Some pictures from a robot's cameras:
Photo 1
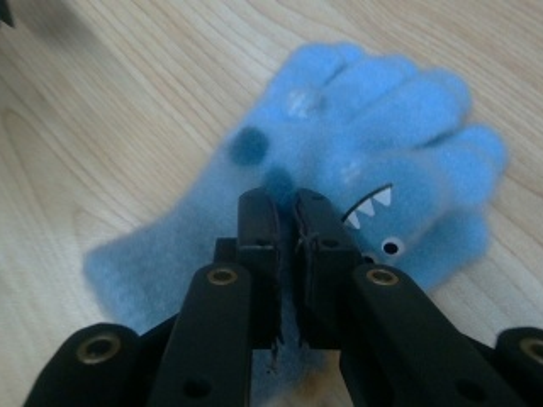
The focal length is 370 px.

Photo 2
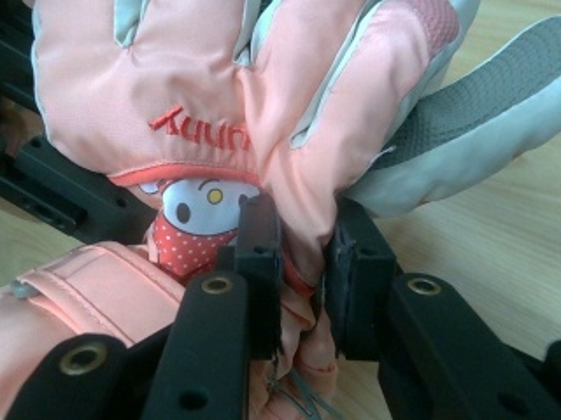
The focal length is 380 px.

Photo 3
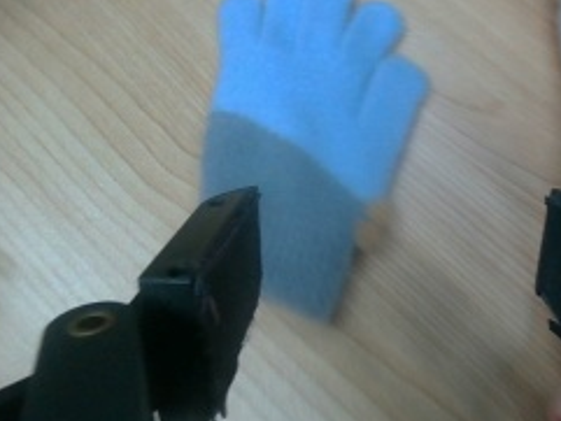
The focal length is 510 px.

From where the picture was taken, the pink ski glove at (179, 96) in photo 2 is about 8 centimeters away.
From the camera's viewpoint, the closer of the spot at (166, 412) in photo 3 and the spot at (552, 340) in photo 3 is the spot at (166, 412) in photo 3.
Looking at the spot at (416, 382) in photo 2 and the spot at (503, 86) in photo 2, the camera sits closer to the spot at (416, 382) in photo 2.
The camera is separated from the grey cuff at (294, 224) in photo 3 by 17 centimeters.
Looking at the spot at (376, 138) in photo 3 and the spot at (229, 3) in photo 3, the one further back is the spot at (229, 3) in photo 3.
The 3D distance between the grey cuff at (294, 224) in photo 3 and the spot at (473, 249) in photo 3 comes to 6 centimeters.
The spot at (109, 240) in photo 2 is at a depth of 10 centimeters.
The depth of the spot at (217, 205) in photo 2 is 9 centimeters.
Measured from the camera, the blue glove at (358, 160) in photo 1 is 10 centimeters away.
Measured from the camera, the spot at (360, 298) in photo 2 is 8 centimeters away.
